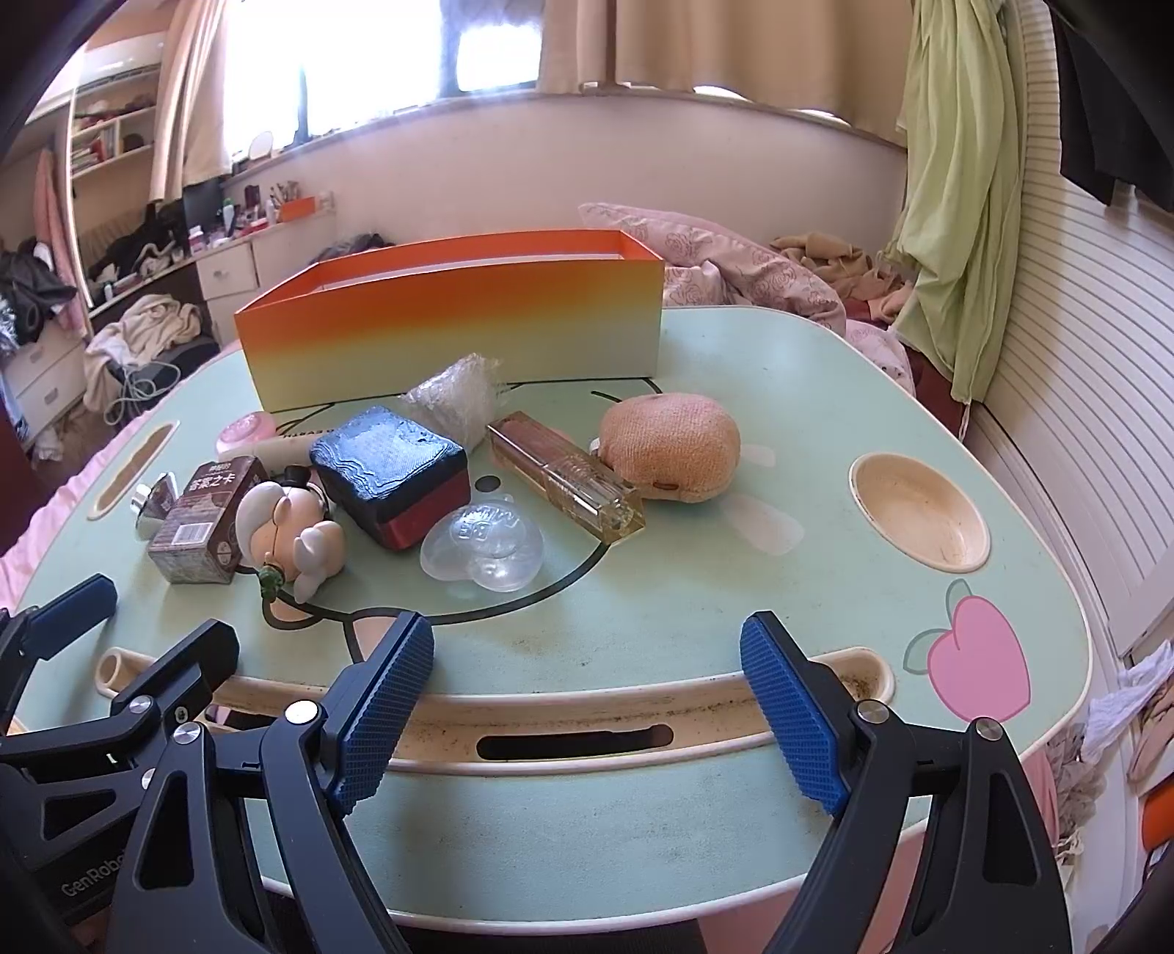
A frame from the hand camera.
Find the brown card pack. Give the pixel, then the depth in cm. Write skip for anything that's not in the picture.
<202, 518>, 13 cm
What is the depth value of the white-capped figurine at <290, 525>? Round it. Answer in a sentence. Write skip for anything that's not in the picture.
The picture puts the white-capped figurine at <290, 525> at a depth of 12 cm.
